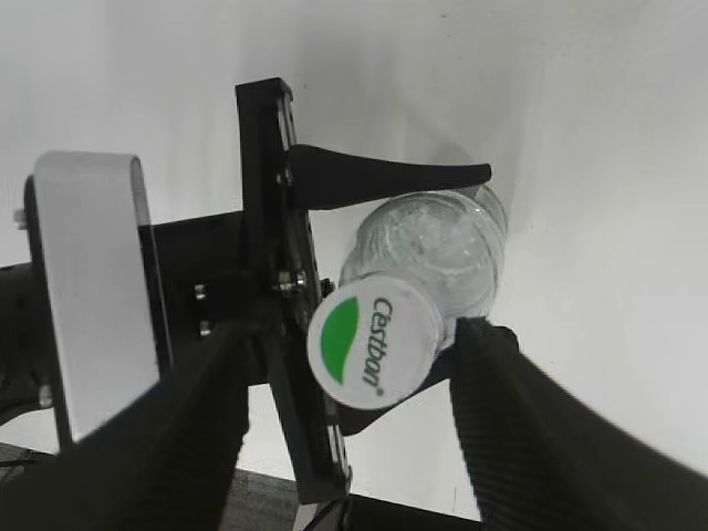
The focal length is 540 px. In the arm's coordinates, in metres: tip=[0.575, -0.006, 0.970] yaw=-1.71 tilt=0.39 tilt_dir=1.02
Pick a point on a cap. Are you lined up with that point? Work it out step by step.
Cap: pixel (371, 344)
Going straight down, the gripper lands at: (372, 330)
Gap right in the image ≈ 0.000 m
Gap up in the image ≈ -0.003 m
Image right, in the arm's axes = (cos(yaw), sin(yaw)) = (cos(-1.71), sin(-1.71)) = (-0.139, -0.990)
Image up, in the arm's axes = (-sin(yaw), cos(yaw)) = (0.990, -0.139)
Move = gap right * image right + gap up * image up = 0.000 * (-0.139, -0.990) + (-0.003) * (0.990, -0.139) = (-0.003, 0.000) m
New position = tip + move = (0.575, -0.006) + (-0.003, 0.000) = (0.572, -0.006) m
Distance to move = sqrt((-0.003)^2 + 0.000^2) = 0.003 m
Lined up (within 0.02 m)? 0.003 < 0.02, so yes
